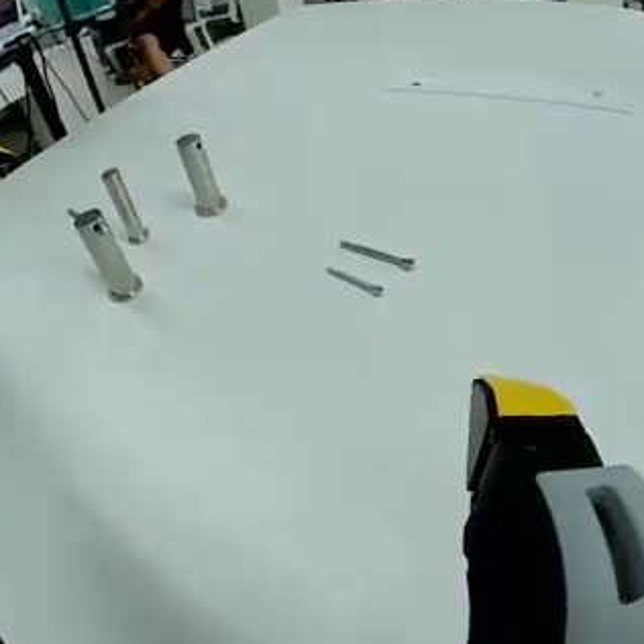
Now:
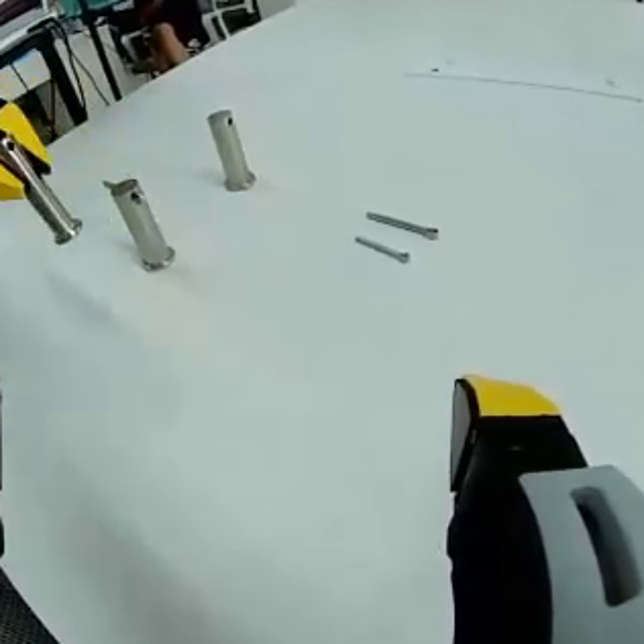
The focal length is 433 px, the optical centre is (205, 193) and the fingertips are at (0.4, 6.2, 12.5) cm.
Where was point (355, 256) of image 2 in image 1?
[328, 289]
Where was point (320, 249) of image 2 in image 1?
[292, 279]
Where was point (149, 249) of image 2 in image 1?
[116, 280]
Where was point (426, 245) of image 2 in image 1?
[401, 277]
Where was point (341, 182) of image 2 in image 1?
[315, 207]
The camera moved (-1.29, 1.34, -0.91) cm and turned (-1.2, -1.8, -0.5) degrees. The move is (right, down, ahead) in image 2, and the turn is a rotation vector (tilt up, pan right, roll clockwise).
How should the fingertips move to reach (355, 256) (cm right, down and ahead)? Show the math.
Same point in image 1: (328, 289)
Lens distortion: small
Without the rotation = (328, 289) rotated by (1.2, 1.8, 0.5) degrees = (341, 282)
Disparity in y = 282 - 256 = 26 px
Pixels from centre = 282 - 193 = 89 px
Depth = (focal length * move down - pixels from centre * move ahead) / disparity = (433 * 1.34 - 89 * (-0.91)) / 26 = (580.22 - (-80.99)) / 26 = 661.21 / 26 = 25.4 cm
Right of the camera ~ 9.3 cm
Down from the camera ~ 3.9 cm
From the fingertips = (right, down, depth) - fingertips = (9.3, 3.9, 25.4) - (0.4, 6.2, 12.5) = (8.9, -2.3, 12.9) cm
Between the fingers? no
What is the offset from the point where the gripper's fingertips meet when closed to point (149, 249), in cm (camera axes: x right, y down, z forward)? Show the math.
Same point in image 1: (116, 280)
Lens distortion: too large to triangulate
Estimated depth ~ 29.6 cm
Right of the camera = (x - centre x) * depth / focal length = (149 - 205) * 29.6 / 433 = -3.8 cm
Down from the camera = (y - centre y) * depth / focal length = (249 - 193) * 29.6 / 433 = 3.8 cm
From the fingertips = (right, down, depth) - fingertips = (-3.8, 3.8, 29.6) - (0.4, 6.2, 12.5) = (-4.2, -2.4, 17.1) cm
Between the fingers? no
